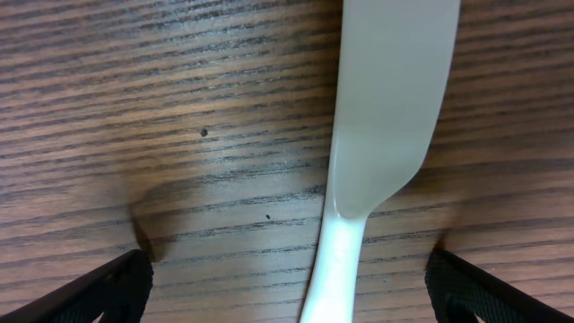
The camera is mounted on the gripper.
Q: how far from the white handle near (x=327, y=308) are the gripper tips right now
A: 2.8 cm
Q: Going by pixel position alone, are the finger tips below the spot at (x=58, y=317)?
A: no
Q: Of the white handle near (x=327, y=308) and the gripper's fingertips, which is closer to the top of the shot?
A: the gripper's fingertips
